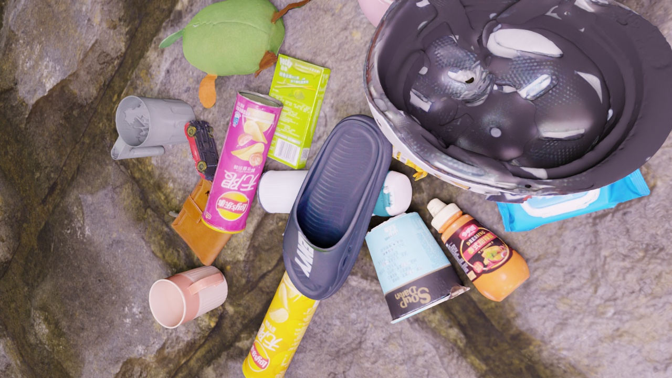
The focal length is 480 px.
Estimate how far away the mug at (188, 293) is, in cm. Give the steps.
Edge pixels: (150, 311), (224, 276)
Real size across the line of sight ≈ 13.9 cm
Size in pixels = √((224 − 150)² + (311 − 276)²) = 82 px
Distance = focal length × real size / size in pixels = 480 × 13.9 / 82 = 81.4 cm
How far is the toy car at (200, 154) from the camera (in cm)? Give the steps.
Edge pixels: (192, 120), (211, 181)
Real size across the line of sight ≈ 10.8 cm
Size in pixels = √((211 − 192)² + (181 − 120)²) = 64 px
Distance = focal length × real size / size in pixels = 480 × 10.8 / 64 = 81.0 cm
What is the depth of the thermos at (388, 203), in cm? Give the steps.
Edge pixels: (257, 192), (412, 193)
Real size across the line of sight ≈ 22.2 cm
Size in pixels = √((412 − 257)² + (193 − 192)²) = 155 px
Distance = focal length × real size / size in pixels = 480 × 22.2 / 155 = 68.7 cm
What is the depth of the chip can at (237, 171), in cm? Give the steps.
Edge pixels: (261, 94), (220, 232)
Real size across the line of sight ≈ 21.9 cm
Size in pixels = √((261 − 220)² + (232 − 94)²) = 144 px
Distance = focal length × real size / size in pixels = 480 × 21.9 / 144 = 73.0 cm
